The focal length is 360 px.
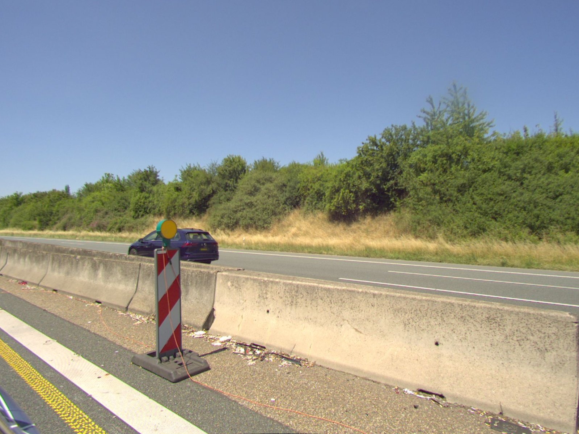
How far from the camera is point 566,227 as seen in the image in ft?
62.6

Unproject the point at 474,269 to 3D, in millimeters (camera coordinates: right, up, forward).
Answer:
(8021, -2208, 15743)

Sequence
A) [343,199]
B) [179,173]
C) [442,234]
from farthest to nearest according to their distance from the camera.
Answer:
[179,173], [343,199], [442,234]

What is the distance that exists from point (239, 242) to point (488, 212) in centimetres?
1750

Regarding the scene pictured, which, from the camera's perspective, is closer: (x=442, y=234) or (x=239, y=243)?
(x=239, y=243)

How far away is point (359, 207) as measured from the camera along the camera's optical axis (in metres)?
29.7

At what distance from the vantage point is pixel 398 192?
102 ft

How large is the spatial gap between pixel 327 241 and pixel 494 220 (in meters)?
10.2

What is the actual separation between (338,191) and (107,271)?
25.1m

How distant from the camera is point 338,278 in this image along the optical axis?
37.7 feet

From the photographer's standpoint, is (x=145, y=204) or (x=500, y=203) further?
(x=145, y=204)

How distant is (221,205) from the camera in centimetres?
4146

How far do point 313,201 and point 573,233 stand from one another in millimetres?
19813

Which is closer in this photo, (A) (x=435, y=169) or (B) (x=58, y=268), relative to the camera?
(B) (x=58, y=268)

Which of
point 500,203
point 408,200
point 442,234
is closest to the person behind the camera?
point 500,203

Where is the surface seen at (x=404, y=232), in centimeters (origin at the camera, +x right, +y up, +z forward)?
(806, -104, 2537)

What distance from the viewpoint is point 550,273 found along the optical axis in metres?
14.5

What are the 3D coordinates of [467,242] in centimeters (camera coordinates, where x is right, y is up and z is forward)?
(1041, -147, 2126)

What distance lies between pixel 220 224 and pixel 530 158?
1087 inches

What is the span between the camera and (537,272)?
1495 centimetres

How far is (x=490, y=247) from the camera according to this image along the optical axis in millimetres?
20139

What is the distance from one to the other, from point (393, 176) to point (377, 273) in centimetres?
1676

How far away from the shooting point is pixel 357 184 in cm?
2981
